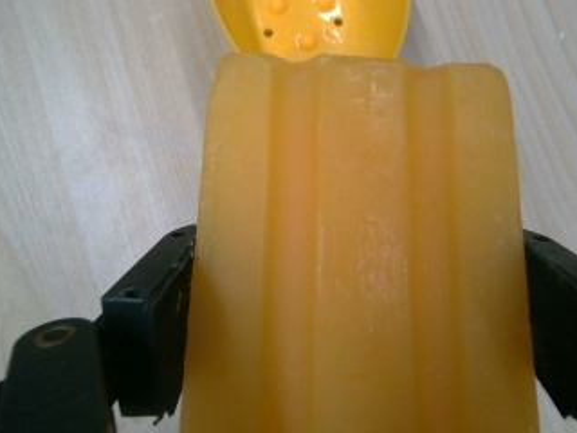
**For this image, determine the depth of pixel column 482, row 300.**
Roughly 0.074 m.

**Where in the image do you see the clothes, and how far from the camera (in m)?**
The camera can't see the clothes from here.

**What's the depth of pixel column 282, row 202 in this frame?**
0.080 m or so.

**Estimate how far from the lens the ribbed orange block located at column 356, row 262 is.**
Around 0.076 m.

